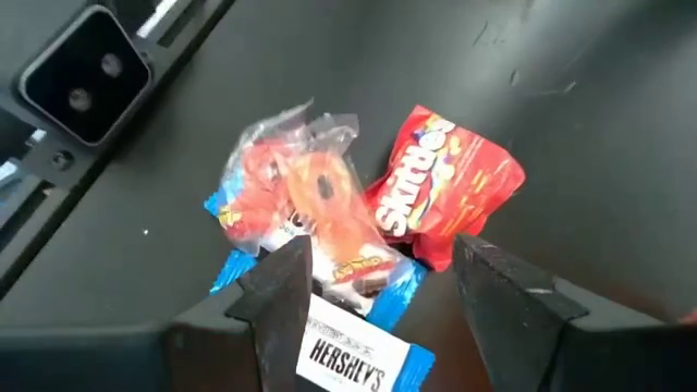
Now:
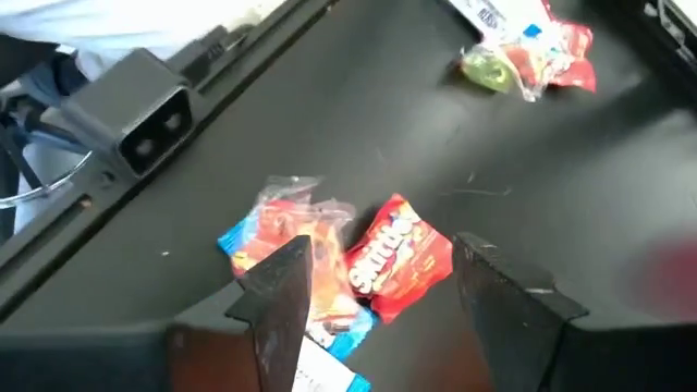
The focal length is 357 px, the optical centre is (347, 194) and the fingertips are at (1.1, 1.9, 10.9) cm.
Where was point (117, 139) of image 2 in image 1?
[16, 77]
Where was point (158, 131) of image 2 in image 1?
[92, 77]
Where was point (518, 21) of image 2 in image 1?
out of view
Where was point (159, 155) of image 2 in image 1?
[116, 116]
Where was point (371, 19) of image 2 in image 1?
out of view
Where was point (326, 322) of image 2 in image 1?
[355, 280]
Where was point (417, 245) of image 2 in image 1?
[458, 160]
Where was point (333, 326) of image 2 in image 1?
[366, 283]
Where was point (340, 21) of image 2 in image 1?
out of view
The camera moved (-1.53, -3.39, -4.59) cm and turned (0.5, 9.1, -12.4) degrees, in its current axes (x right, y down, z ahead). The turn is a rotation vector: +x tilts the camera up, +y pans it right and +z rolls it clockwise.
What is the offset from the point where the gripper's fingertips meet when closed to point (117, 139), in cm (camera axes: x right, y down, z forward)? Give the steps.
Match in image 1: (16, 77)
Lens distortion: small
Corrected for the turn = (16, 77) rotated by (-0.5, -9.1, 12.4) degrees = (-65, -27)
Shift in x = -65 - 117 = -182 px
Pixels from centre = -65 - 347 = -412 px
Depth = (focal length × move right - pixels from centre × move ahead) / shift = (357 × (-1.53) - (-412) × (-4.59)) / (-182) = (-546.21 - 1891.08) / (-182) = -2437.29 / (-182) = 13.4 cm
Right of the camera ≈ -8.8 cm
Down from the camera ≈ -2.1 cm
Offset = (right, down, depth) - fingertips = (-8.8, -2.1, 13.4) - (1.1, 1.9, 10.9) = (-9.9, -4.0, 2.5) cm
Between the fingers? no
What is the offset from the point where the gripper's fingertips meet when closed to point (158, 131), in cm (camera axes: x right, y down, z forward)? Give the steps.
Match in image 1: (92, 77)
Lens distortion: small
Corrected for the turn = (92, 77) rotated by (-0.5, -9.1, 12.4) degrees = (33, 0)
Shift in y = 0 - 131 = -131 px
Pixels from centre = 0 - 194 = -194 px
Depth = (focal length × move down - pixels from centre × move ahead) / shift = (357 × (-3.39) - (-194) × (-4.59)) / (-131) = (-1210.23 - 890.46) / (-131) = -2100.69 / (-131) = 16.0 cm
Right of the camera ≈ -8.6 cm
Down from the camera ≈ -2.9 cm
Offset = (right, down, depth) - fingertips = (-8.6, -2.9, 16.0) - (1.1, 1.9, 10.9) = (-9.7, -4.8, 5.1) cm
Between the fingers? no
